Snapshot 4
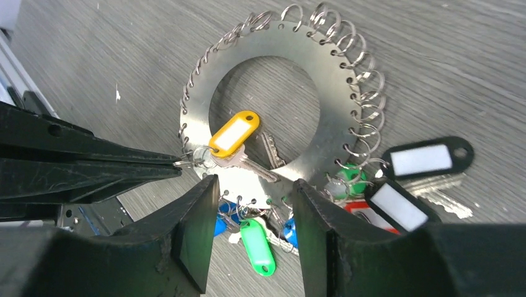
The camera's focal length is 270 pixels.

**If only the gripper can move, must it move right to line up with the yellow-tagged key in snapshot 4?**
No

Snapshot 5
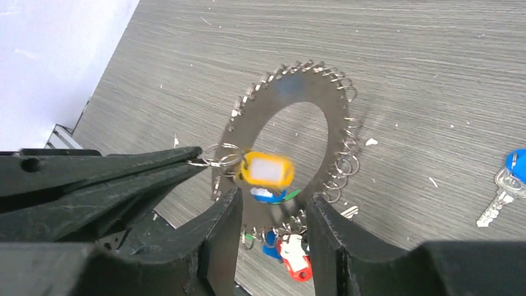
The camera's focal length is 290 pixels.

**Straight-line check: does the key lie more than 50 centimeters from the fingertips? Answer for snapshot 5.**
No

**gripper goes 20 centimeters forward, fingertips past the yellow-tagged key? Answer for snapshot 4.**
Yes

